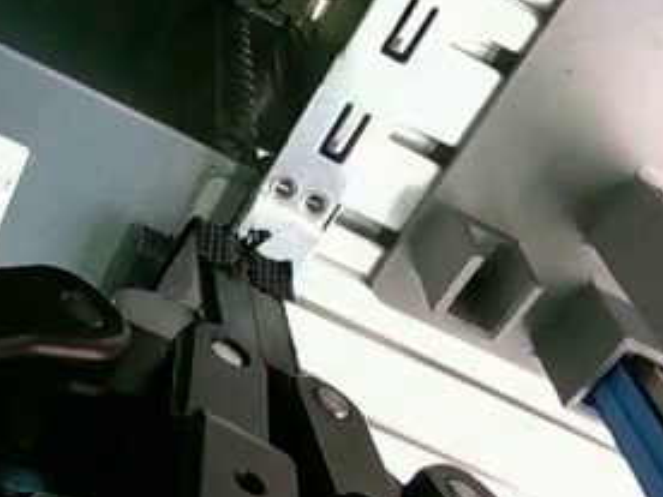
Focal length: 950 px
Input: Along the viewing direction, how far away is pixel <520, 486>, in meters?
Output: 0.457 meters
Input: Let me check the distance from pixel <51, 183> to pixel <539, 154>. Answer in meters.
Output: 0.223 meters
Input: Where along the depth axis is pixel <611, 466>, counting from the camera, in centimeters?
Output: 45.7 centimeters
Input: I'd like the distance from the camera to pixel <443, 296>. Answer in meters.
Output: 0.356 meters
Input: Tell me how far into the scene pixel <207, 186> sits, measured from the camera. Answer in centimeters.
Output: 20.6 centimeters
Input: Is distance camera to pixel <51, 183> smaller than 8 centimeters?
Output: no
